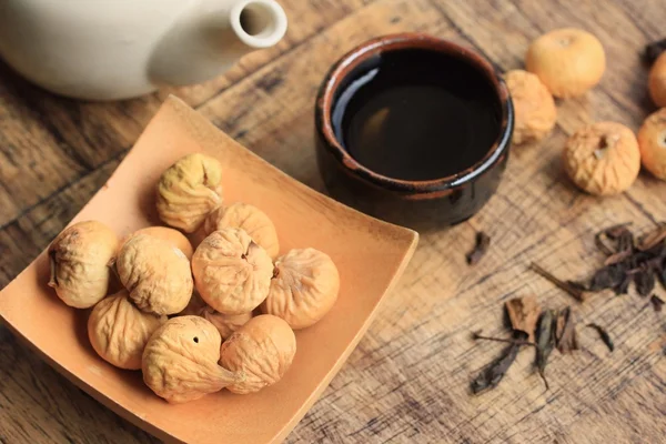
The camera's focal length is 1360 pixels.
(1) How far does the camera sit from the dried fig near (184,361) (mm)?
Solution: 415 mm
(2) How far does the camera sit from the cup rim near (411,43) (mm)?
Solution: 484 mm
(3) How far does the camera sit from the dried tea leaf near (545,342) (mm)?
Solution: 465 mm
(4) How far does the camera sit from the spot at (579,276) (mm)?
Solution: 481 mm
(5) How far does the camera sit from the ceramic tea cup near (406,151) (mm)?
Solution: 479 mm
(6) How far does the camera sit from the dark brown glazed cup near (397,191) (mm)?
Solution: 451 mm
